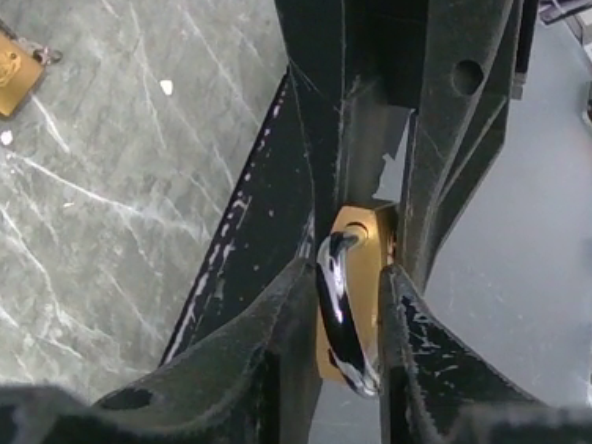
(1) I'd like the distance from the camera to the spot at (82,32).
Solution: I'd estimate 41.0 cm.
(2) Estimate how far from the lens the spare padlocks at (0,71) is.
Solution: I'd say 36.4 cm.
